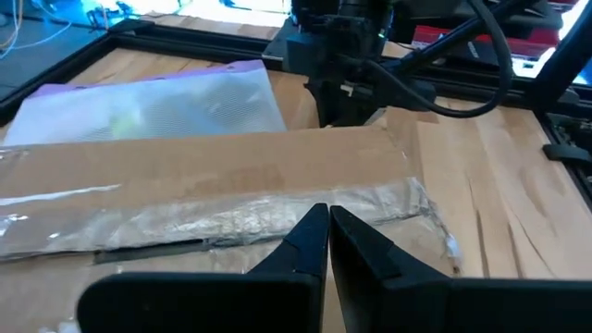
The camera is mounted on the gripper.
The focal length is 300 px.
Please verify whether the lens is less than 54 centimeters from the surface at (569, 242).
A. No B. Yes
B.
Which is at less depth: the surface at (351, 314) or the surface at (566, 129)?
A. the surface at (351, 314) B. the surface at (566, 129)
A.
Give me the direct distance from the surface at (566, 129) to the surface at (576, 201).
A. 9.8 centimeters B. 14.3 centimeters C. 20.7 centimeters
B.
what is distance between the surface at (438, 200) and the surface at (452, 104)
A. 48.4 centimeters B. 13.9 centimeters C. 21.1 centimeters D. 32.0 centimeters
C.
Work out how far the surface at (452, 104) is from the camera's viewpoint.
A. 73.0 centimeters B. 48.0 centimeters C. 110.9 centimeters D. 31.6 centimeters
B.
